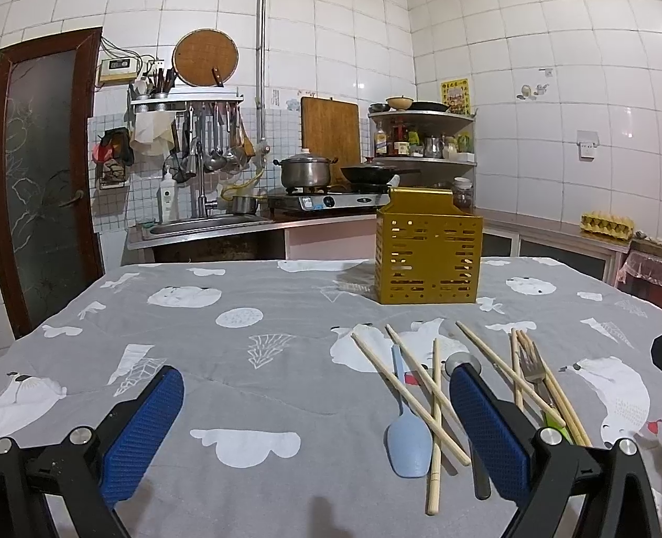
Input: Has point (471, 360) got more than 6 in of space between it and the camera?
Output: yes
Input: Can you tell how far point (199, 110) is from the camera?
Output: Approximately 1.424 m.
